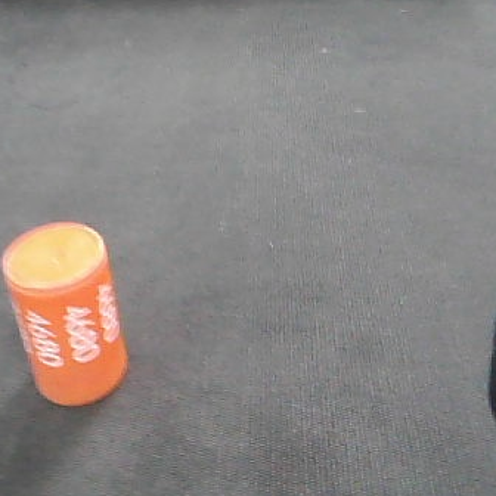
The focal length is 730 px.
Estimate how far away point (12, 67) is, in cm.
70.2
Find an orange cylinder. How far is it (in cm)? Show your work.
Position in the image: (56, 266)
Edges: (44, 225), (94, 401)
Span in the image = √((94 − 44)² + (401 − 225)²) = 183 px
Actual span ≈ 9.0 cm
Distance = focal length × actual span / span in the image = 730 × 9.0 / 183 = 35.9 cm
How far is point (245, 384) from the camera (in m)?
0.371
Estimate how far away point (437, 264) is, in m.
0.444
